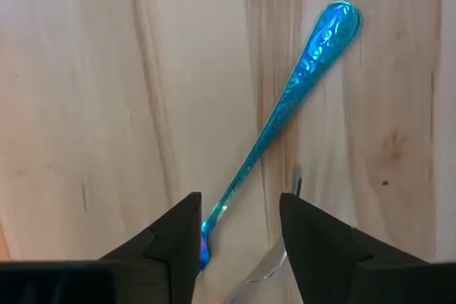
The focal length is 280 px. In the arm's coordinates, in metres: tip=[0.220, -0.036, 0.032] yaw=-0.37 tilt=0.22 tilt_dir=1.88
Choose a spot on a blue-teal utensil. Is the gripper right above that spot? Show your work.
Blue-teal utensil: at (283, 111)
Going straight down, the gripper lands at: (246, 176)
Error right in the picture ~ 0.018 m
Error up in the picture ~ 0.036 m
Picture right, in the arm's axes = (cos(yaw), sin(yaw)) = (cos(-0.37), sin(-0.37)) = (0.932, -0.362)
Picture up, in the arm's axes = (-sin(yaw), cos(yaw)) = (0.362, 0.932)
Move = error right * picture right + error up * picture up = 0.018 * (0.932, -0.362) + 0.036 * (0.362, 0.932) = (0.030, 0.027) m
Target = tip + move = (0.220, -0.036) + (0.030, 0.027) = (0.250, -0.009) m
Distance to move = sqrt(0.030**2 + 0.027**2) = 0.040 m
Lined up (within 0.02 m)? 0.040 >= 0.02, so no
